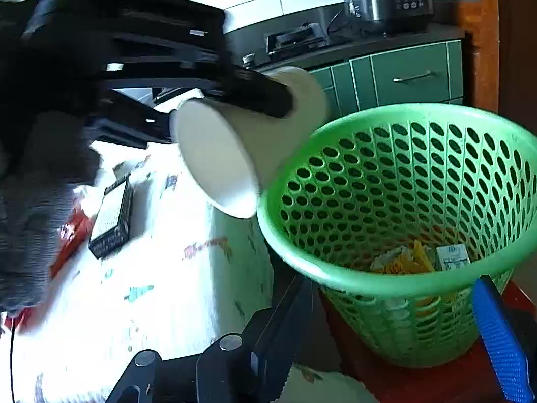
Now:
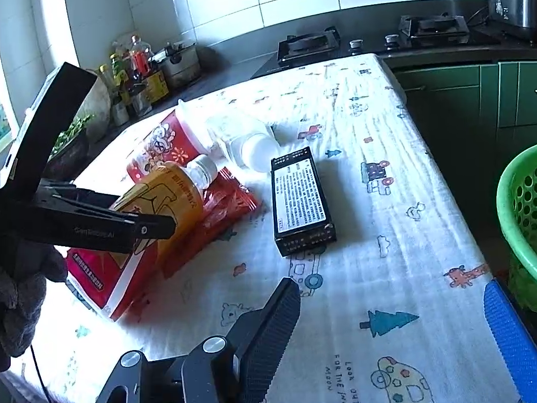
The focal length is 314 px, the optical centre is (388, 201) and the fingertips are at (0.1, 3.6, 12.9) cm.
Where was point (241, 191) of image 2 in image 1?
[85, 218]
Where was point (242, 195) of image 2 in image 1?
[85, 221]
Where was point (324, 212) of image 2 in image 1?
[118, 219]
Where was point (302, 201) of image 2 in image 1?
[109, 214]
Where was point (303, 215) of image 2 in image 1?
[106, 224]
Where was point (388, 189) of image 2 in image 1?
[173, 192]
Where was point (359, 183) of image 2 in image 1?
[157, 193]
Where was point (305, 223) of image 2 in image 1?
[106, 229]
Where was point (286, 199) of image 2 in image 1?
[102, 215]
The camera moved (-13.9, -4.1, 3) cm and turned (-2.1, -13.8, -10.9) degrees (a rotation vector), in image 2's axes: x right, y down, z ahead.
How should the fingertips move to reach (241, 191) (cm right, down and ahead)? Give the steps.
Match in image 1: (85, 218)
Lens distortion: too large to triangulate
Estimated depth ≈ 27.6 cm
Right of the camera ≈ -14.0 cm
Down from the camera ≈ -1.0 cm
Offset = (right, down, depth) - fingertips = (-14.0, -1.0, 27.6) - (0.1, 3.6, 12.9) = (-14.1, -4.6, 14.7) cm
Would closing now pinch that exact spot? no
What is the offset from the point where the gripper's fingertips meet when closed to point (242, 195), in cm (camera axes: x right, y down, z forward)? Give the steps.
Match in image 1: (85, 221)
Lens distortion: too large to triangulate
Estimated depth ≈ 27.2 cm
Right of the camera ≈ -13.8 cm
Down from the camera ≈ -0.6 cm
Offset = (right, down, depth) - fingertips = (-13.8, -0.6, 27.2) - (0.1, 3.6, 12.9) = (-13.9, -4.2, 14.3) cm
Would closing now pinch that exact spot? no
